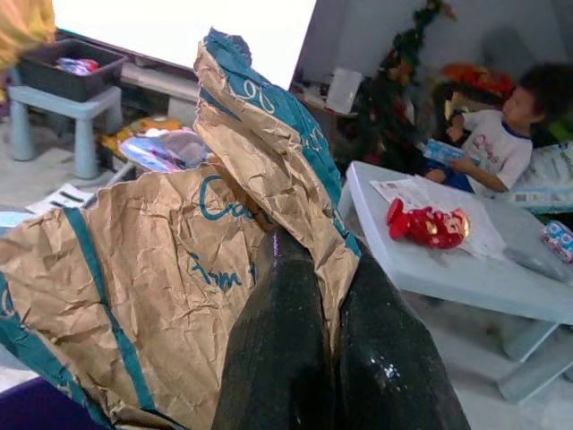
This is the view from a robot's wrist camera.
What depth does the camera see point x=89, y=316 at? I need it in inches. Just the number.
3.6

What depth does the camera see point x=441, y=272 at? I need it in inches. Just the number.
32.7

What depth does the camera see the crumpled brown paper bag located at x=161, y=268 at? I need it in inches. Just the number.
4.4

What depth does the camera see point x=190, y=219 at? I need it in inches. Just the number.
4.8

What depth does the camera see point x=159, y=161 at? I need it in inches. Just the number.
41.0

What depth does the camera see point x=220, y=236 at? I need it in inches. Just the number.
4.7

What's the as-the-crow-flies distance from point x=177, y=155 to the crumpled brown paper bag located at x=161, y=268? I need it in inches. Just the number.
47.7

